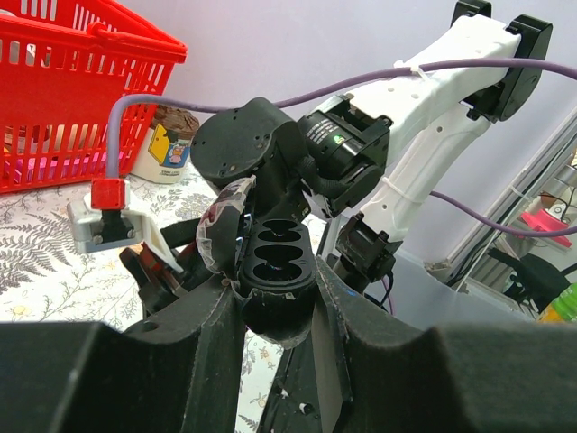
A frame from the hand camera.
what is distance between pixel (291, 74) and pixel (535, 107)
Answer in cm. approximately 47.2 centimetres
depth check: pixel (285, 92) beyond pixel (523, 226)? Answer yes or no. no
Pixel (374, 310) — depth, in cm? approximately 8.7 centimetres
